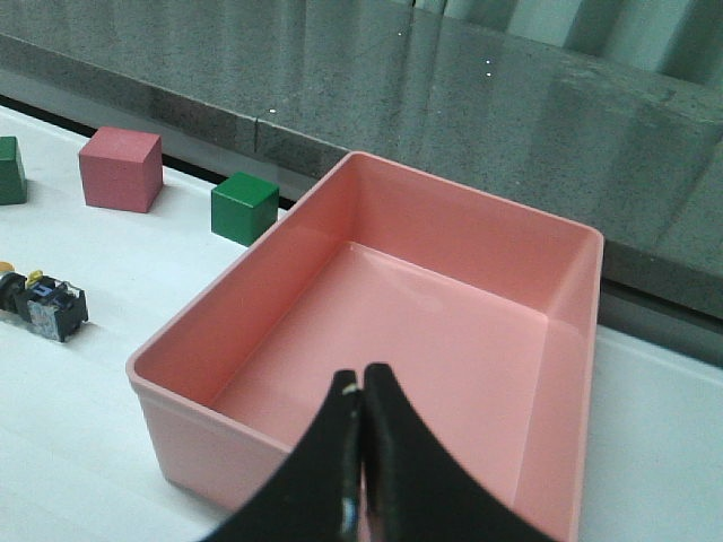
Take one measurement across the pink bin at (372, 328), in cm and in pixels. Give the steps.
Physical span ~ 26.3 cm
Edge pixels: (171, 320), (593, 359)
Span in pixels = sqrt((593 - 171)**2 + (359 - 320)**2) = 424 px
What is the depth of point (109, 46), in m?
0.65
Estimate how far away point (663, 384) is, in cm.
49.6
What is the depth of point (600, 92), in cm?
84.7
